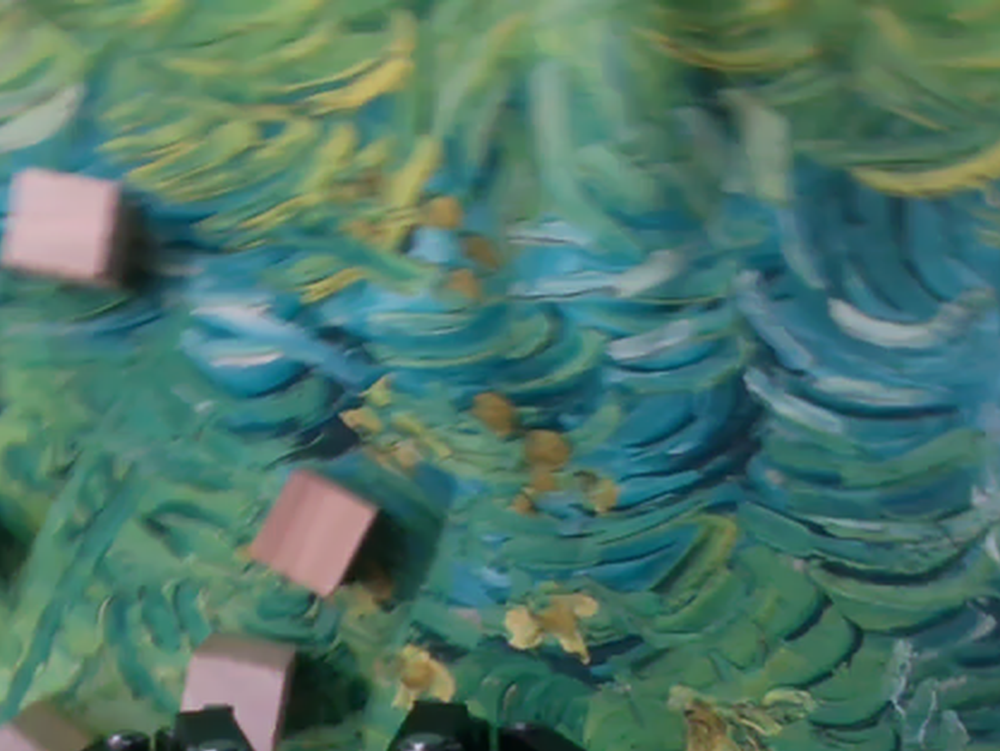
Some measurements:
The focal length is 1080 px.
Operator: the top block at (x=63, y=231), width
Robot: About 0.034 meters across.
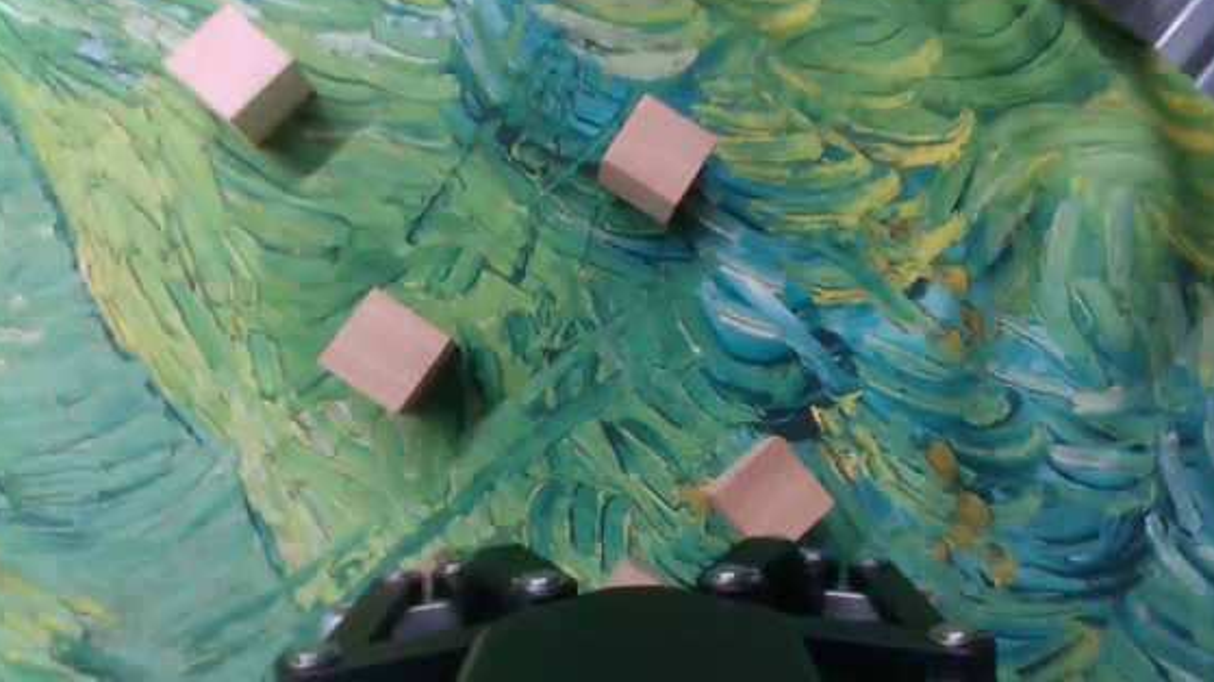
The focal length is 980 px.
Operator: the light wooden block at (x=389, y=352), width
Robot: About 0.031 meters across.
